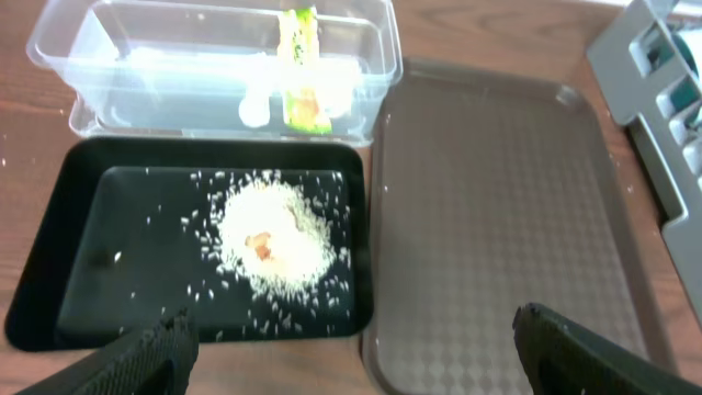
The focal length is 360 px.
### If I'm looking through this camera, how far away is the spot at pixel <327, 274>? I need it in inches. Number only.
13.3

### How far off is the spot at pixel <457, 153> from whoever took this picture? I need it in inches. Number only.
16.8

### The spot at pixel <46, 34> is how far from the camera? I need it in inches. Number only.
11.8

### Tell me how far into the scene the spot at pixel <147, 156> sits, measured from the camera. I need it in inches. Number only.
13.9

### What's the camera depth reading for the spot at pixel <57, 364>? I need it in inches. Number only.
10.9

